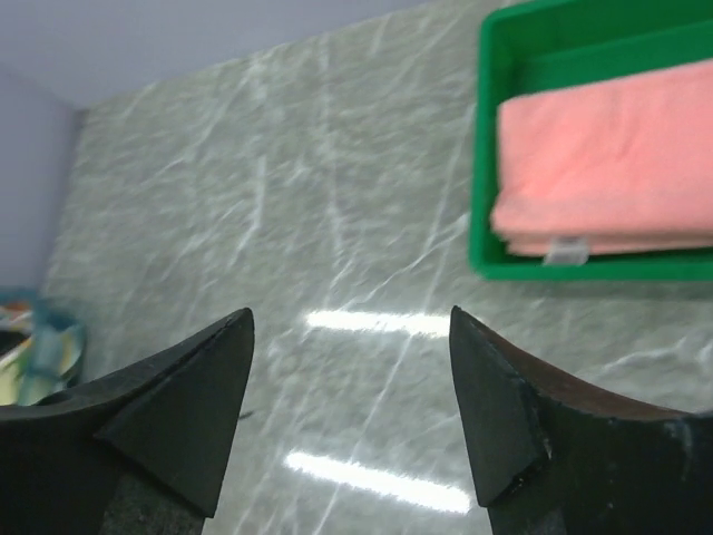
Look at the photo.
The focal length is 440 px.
1. Who's farther from the camera here, the spot at 78,137 or the spot at 609,227?
The spot at 78,137.
2. how far away is the spot at 115,224 from the spot at 609,227
[millimetres]
690 mm.
3. distance from camera to the spot at 197,349, in millimetres?
104 mm.
4. If I'm looking through this camera, how far away is the spot at 690,56, in millimetres?
365 mm.
5. please estimate depth for the spot at 407,399
[millimetres]
414 mm.
